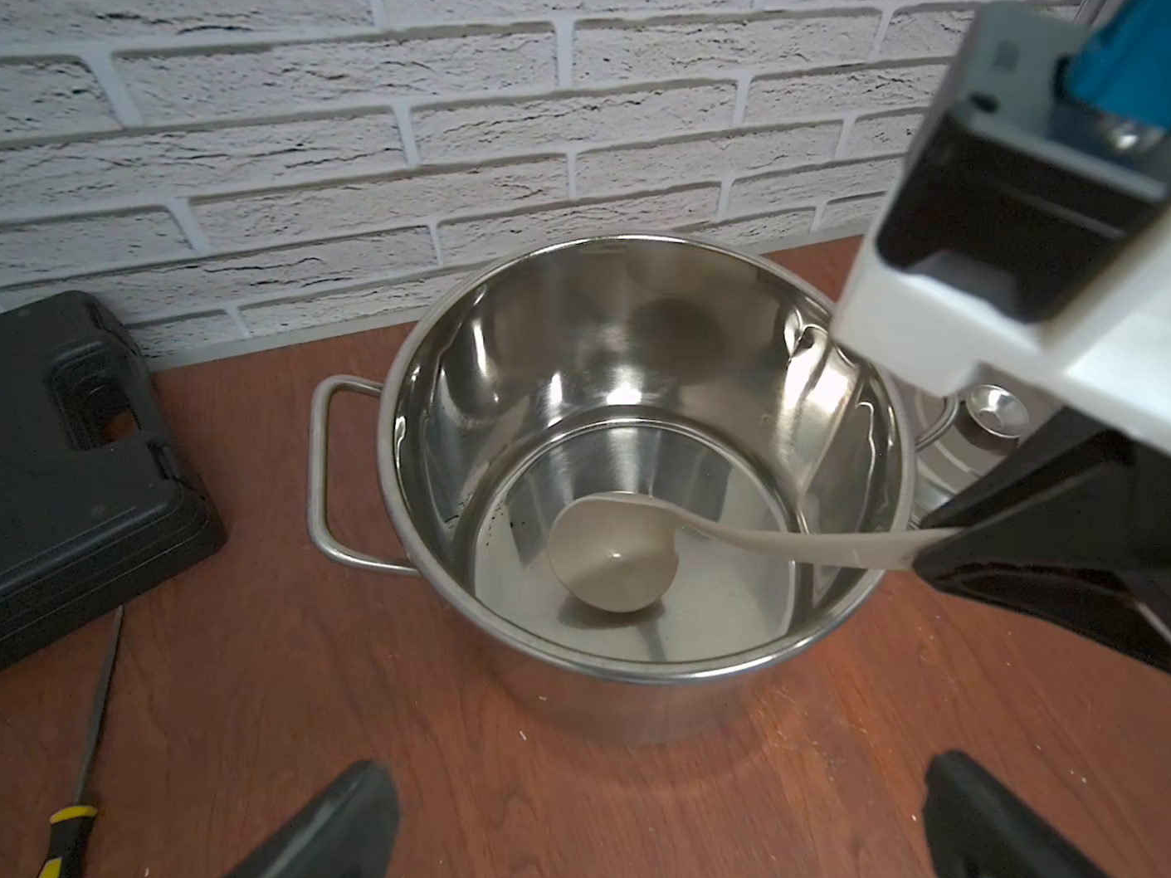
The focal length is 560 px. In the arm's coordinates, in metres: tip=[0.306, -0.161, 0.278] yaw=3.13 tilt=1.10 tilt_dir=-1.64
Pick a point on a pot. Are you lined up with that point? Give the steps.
Pot: at (639, 364)
Where the gripper would land, going straight down: (607, 852)
Offset right in the picture ~ 0.005 m
Offset up in the picture ~ 0.281 m
Picture right, in the arm's axes = (cos(yaw), sin(yaw)) = (cos(3.13), sin(3.13)) = (-1.000, 0.012)
Picture up, in the arm's axes = (-sin(yaw), cos(yaw)) = (-0.012, -1.000)
Move = offset right * picture right + offset up * picture up = 0.005 * (-1.000, 0.012) + 0.281 * (-0.012, -1.000) = (-0.008, -0.281) m
New position = tip + move = (0.306, -0.161) + (-0.008, -0.281) = (0.298, -0.442) m
Length of the move = sqrt((-0.008)**2 + (-0.281)**2) = 0.281 m
Lined up (within 0.02 m)? 0.281 >= 0.02, so no
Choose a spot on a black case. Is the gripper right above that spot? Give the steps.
Black case: at (47, 509)
Where the gripper would land, going straight down: (607, 852)
Offset right in the picture ~ -0.340 m
Offset up in the picture ~ 0.154 m
Picture right, in the arm's axes = (cos(yaw), sin(yaw)) = (cos(3.13), sin(3.13)) = (-1.000, 0.012)
Picture up, in the arm's axes = (-sin(yaw), cos(yaw)) = (-0.012, -1.000)
Move = offset right * picture right + offset up * picture up = -0.340 * (-1.000, 0.012) + 0.154 * (-0.012, -1.000) = (0.338, -0.158) m
New position = tip + move = (0.306, -0.161) + (0.338, -0.158) = (0.644, -0.319) m
Length of the move = sqrt(0.338**2 + (-0.158)**2) = 0.373 m
Lined up (within 0.02 m)? 0.373 >= 0.02, so no
